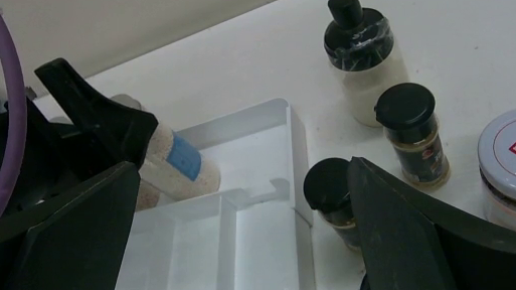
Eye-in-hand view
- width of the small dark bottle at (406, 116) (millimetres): 34
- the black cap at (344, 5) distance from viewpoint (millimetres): 313
